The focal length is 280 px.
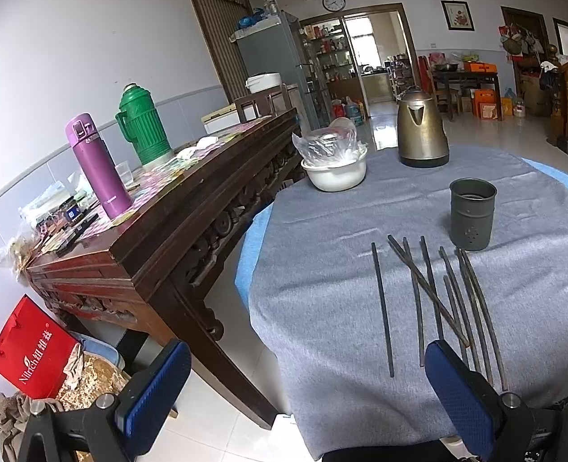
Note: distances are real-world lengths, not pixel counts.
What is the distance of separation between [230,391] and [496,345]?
54.8 centimetres

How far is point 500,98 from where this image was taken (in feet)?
9.043

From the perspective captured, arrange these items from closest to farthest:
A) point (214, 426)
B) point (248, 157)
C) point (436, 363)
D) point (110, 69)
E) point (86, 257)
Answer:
point (436, 363) < point (86, 257) < point (248, 157) < point (214, 426) < point (110, 69)

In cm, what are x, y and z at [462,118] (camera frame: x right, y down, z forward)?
(254.3, -173.8, 318.7)

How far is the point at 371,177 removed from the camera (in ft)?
2.395

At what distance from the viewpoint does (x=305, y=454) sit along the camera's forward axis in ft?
2.131

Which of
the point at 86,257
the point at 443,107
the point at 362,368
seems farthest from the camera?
the point at 443,107

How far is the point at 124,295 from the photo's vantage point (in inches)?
15.91

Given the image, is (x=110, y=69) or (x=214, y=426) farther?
(x=110, y=69)

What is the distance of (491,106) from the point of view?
288.4 centimetres

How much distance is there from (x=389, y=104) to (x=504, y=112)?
207.4 centimetres

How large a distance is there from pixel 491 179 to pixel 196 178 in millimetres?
695

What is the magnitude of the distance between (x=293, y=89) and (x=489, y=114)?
295.9cm

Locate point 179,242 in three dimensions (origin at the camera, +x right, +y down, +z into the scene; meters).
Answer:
(-0.192, 0.018, 0.482)

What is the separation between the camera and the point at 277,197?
776mm

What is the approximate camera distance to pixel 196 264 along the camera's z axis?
20.66 inches

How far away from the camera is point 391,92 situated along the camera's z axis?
4261 mm

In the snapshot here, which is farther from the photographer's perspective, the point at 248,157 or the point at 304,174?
the point at 304,174

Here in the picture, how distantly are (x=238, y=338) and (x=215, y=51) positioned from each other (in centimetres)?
262.8

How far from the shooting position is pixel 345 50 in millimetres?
3867

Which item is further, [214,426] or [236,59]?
[236,59]

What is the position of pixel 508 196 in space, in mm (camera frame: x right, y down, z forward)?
(497, -96, 466)

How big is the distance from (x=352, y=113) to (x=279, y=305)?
4208mm
